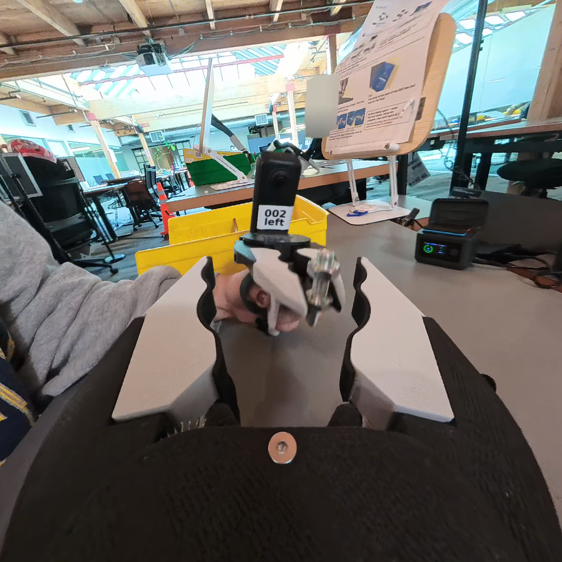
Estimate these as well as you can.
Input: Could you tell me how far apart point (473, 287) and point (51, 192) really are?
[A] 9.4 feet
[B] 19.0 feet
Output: [A] 9.4 feet
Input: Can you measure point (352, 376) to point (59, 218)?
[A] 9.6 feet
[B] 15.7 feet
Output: [A] 9.6 feet
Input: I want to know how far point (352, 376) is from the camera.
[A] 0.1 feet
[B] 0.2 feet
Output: [B] 0.2 feet
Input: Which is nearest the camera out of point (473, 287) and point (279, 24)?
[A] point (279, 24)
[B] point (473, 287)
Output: [B] point (473, 287)
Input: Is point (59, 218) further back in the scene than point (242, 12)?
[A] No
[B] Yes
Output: [A] No
